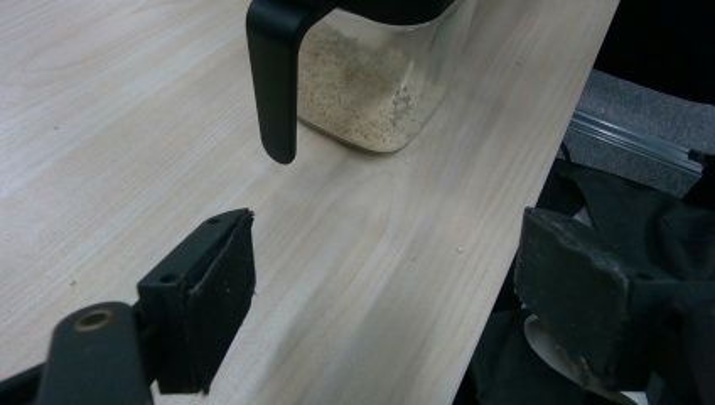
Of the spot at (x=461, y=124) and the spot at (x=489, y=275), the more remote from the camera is the spot at (x=461, y=124).
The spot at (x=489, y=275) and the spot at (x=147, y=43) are 226 millimeters apart.
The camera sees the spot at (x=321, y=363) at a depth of 124 millimeters.
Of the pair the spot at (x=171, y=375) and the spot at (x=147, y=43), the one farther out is the spot at (x=147, y=43).
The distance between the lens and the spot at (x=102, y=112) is 182 millimeters.
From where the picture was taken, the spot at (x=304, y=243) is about 148 millimeters away.
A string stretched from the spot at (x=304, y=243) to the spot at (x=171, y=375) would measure 83 millimeters.
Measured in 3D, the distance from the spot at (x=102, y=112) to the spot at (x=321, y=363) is 164 millimeters.
